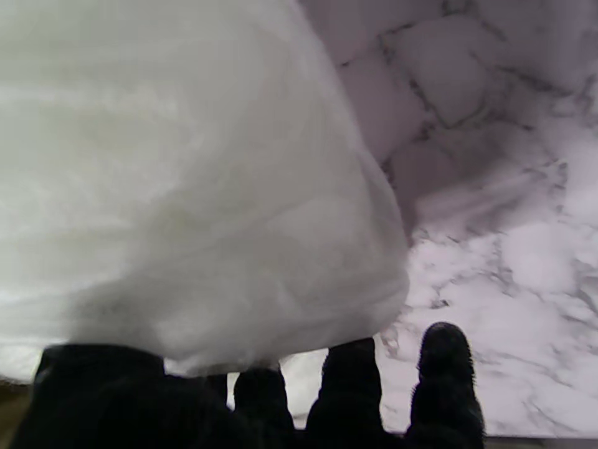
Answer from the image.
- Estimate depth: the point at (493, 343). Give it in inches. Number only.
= 9.8
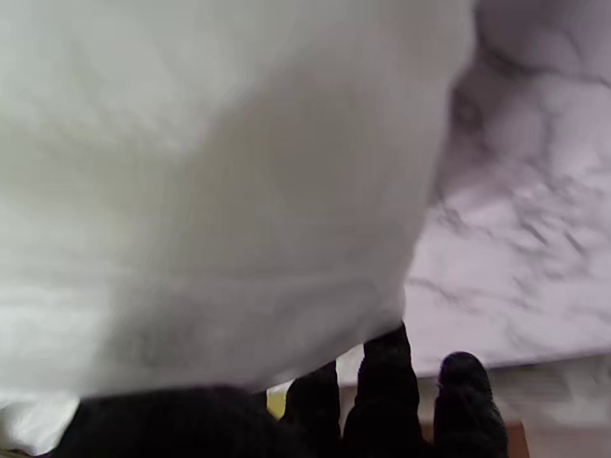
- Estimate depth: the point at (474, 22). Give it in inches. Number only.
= 4.5
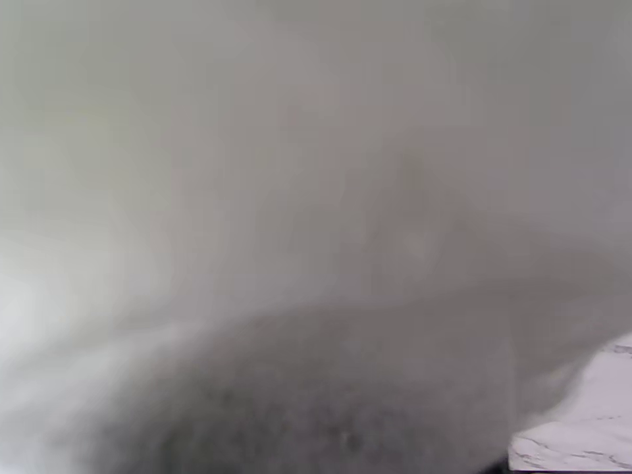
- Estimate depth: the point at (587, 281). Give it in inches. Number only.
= 6.0
